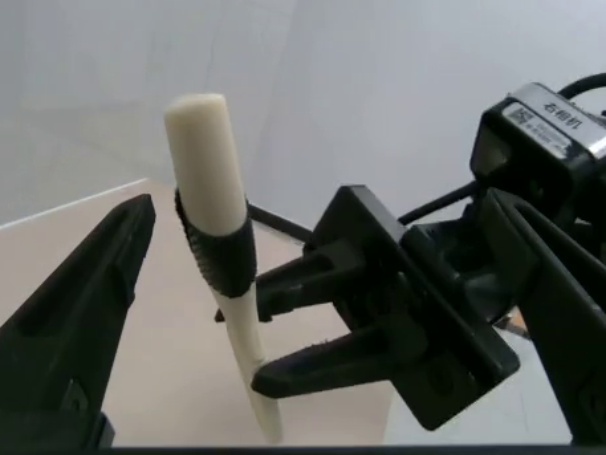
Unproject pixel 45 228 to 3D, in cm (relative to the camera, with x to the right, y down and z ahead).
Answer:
(-40.3, 0.2, 66.1)

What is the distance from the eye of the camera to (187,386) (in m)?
0.477

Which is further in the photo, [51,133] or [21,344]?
[51,133]

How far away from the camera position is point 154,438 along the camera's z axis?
40.6 centimetres

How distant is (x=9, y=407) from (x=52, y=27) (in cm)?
69.9

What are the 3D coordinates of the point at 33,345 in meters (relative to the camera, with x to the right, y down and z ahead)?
(-0.047, 0.021, 0.074)

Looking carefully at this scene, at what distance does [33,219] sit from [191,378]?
1.335 feet

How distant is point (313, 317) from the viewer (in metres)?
0.695

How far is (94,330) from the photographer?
0.287ft

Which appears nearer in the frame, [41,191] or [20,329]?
[20,329]

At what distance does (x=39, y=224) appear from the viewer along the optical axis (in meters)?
0.669

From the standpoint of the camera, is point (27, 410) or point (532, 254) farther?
point (532, 254)

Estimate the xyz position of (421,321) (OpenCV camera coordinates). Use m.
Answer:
(0.054, 0.044, 0.201)

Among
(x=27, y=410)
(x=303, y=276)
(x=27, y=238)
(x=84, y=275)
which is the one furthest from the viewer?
(x=27, y=238)

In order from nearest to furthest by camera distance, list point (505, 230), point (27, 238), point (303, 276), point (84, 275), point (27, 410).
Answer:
point (27, 410) → point (84, 275) → point (505, 230) → point (303, 276) → point (27, 238)

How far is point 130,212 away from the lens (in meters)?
0.113

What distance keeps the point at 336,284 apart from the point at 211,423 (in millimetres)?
310

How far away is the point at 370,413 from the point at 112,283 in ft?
1.688

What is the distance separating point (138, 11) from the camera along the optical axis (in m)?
0.761

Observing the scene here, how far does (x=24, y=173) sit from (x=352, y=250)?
631 millimetres

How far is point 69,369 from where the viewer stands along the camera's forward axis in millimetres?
76

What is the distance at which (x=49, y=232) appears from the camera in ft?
2.156

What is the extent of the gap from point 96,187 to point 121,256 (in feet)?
2.700
